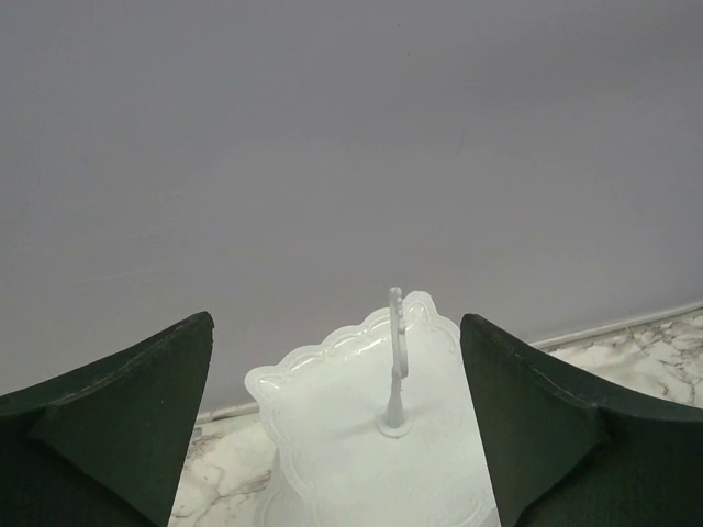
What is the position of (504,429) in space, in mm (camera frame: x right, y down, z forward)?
(36, 39, 104)

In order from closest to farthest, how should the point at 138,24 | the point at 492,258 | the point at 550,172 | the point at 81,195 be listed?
the point at 138,24 < the point at 81,195 < the point at 550,172 < the point at 492,258

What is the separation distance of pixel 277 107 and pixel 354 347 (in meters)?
0.195

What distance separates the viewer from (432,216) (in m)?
0.445

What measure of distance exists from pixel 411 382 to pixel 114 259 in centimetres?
28.4

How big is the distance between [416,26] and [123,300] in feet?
1.174

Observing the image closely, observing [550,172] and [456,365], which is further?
[550,172]

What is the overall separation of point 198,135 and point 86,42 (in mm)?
90

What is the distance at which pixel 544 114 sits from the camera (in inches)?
15.84

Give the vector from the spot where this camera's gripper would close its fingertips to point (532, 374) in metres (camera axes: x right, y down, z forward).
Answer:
(0.044, 0.003, -0.059)

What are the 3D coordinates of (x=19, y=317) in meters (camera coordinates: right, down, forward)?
(-0.314, 0.046, 0.397)

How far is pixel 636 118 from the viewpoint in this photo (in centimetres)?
43.2

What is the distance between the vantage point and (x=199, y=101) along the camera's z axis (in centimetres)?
32.0

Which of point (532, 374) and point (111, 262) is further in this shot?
point (111, 262)

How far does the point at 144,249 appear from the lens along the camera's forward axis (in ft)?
1.264

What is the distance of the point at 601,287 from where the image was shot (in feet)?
1.977

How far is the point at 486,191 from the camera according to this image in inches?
17.43

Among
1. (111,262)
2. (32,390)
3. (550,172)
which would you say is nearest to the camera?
(32,390)

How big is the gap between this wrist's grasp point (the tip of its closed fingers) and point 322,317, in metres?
0.354

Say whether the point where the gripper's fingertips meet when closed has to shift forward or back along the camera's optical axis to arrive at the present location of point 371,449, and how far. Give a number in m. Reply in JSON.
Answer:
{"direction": "forward", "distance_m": 0.109}

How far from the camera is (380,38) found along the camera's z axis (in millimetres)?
325

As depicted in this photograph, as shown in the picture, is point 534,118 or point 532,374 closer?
point 532,374

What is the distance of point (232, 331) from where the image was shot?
1.565 ft

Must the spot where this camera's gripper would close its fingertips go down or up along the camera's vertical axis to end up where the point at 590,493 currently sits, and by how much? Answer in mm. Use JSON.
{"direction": "down", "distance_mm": 17}

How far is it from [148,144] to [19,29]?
97 millimetres

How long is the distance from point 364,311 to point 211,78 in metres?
0.295

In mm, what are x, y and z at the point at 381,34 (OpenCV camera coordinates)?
(20, -177, 323)
